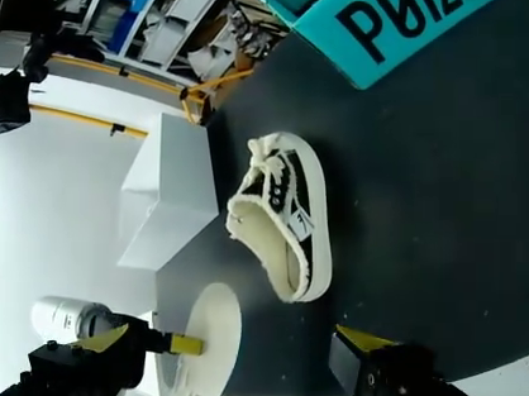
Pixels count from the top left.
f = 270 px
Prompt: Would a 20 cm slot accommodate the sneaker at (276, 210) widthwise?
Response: Yes

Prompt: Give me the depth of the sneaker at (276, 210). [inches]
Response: Around 12.2 in.

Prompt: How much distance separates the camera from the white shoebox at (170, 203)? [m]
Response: Depth: 0.517 m.

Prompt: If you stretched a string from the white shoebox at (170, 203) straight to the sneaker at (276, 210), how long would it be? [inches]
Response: The distance is about 10.8 in.

